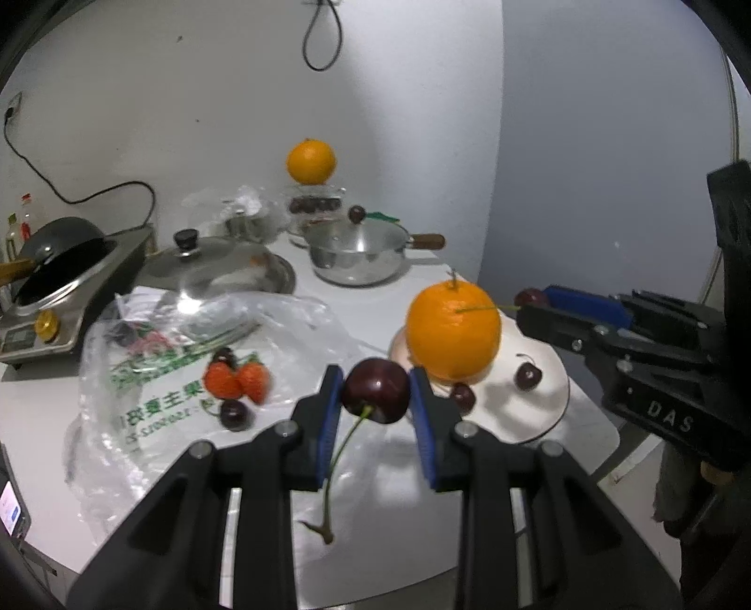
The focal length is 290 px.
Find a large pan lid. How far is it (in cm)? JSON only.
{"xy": [215, 268], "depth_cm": 35.5}
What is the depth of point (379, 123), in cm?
59.4
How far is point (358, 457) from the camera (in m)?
0.20
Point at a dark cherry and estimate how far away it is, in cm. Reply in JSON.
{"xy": [375, 390], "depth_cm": 10.4}
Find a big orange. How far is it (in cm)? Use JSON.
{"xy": [452, 328], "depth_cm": 22.4}
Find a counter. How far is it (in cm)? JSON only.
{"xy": [328, 290], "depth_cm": 42.2}
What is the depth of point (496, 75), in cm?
57.9
